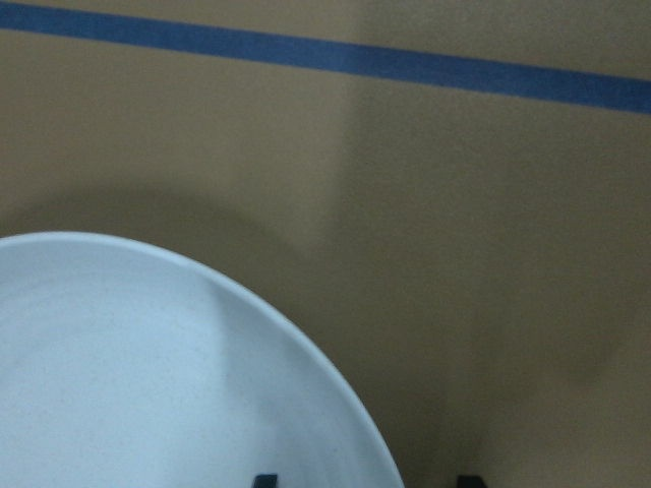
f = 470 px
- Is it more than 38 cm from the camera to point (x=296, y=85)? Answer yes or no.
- No.
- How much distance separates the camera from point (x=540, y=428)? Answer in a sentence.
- That's 16.0 cm.
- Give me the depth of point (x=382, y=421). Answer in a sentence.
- It's 16.8 cm away.
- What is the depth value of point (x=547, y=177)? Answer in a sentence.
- Point (x=547, y=177) sits about 15.3 cm away.
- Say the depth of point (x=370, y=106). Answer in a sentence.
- That's 15.9 cm.
